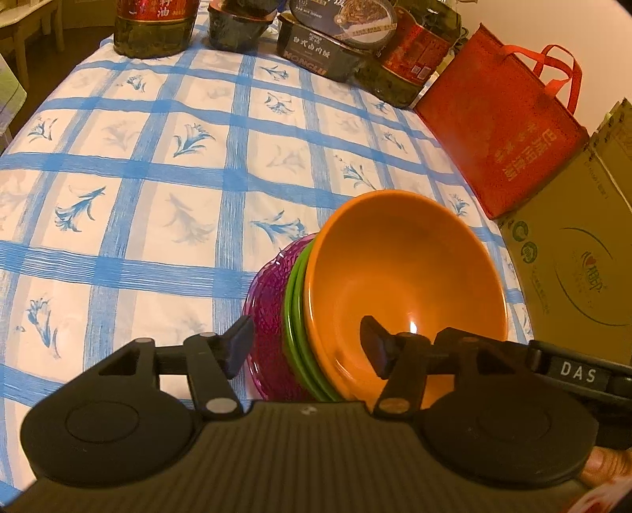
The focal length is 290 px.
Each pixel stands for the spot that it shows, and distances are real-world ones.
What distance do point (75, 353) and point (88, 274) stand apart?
7.0 cm

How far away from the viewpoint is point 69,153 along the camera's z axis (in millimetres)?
241

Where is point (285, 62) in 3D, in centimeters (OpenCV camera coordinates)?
(-4.4, -37.0, 49.7)

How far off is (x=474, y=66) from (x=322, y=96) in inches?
13.10

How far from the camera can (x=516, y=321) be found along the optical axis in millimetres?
383

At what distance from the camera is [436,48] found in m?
0.450

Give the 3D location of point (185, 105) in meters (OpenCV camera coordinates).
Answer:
(-0.165, -0.196, 0.341)

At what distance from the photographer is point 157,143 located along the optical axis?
11.57 inches

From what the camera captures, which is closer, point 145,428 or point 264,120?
point 145,428

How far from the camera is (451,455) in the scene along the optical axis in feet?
0.135

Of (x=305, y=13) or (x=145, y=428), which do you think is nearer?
(x=145, y=428)

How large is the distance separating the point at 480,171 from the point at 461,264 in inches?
16.89

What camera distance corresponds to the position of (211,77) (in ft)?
1.282

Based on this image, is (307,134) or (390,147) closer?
(307,134)

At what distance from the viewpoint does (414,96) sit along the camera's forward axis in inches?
22.39

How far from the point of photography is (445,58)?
0.541 metres

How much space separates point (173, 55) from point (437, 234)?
50.7cm

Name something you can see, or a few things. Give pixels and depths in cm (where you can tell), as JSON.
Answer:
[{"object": "red bag", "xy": [502, 133], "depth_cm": 44.1}, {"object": "purple glass plate", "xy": [268, 327]}, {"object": "cardboard box", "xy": [572, 252]}, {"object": "blue-and-white checked cloth", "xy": [157, 177], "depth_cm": 27.4}, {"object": "orange bowl", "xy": [407, 284], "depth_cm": 20.5}]
